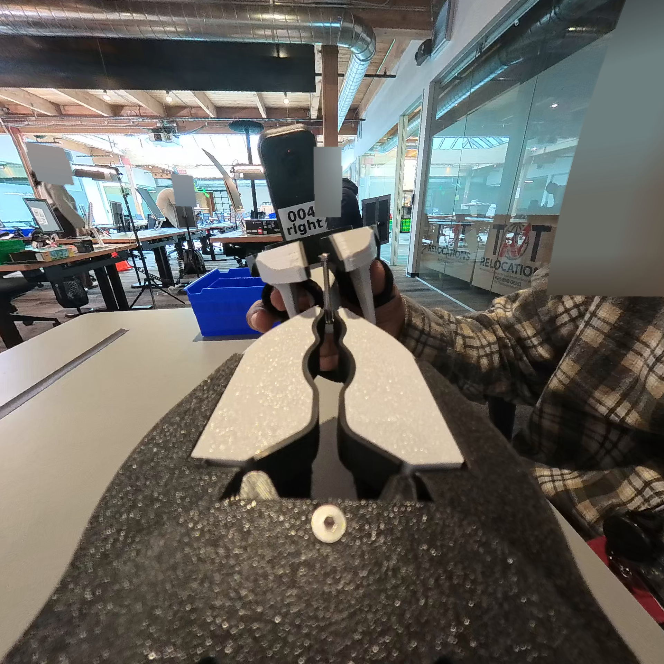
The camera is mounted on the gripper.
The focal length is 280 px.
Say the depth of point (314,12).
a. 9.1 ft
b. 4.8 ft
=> a
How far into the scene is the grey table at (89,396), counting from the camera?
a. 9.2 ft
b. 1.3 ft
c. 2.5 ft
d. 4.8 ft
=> b
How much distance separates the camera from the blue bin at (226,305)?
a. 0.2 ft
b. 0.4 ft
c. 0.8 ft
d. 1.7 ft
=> d
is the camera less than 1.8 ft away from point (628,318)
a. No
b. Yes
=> b
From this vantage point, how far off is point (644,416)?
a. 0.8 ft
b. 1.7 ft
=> a
